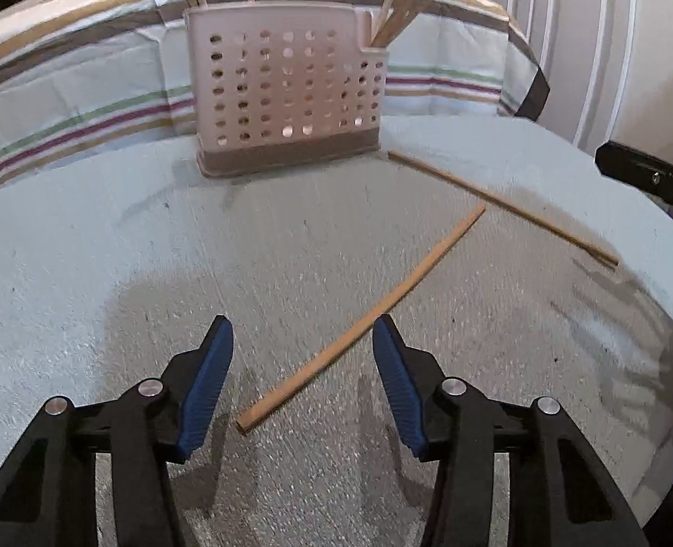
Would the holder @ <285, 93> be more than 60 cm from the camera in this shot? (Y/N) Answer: N
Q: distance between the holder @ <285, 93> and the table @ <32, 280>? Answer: Estimated: 24.7 cm.
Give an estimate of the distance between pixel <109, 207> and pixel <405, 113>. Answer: That's roughly 48.8 cm.
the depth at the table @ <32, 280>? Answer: Around 15.7 cm.
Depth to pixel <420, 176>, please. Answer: It's 29.5 cm away.
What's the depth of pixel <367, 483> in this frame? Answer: About 11.2 cm from the camera.
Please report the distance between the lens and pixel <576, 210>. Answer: 28.3 cm or so.
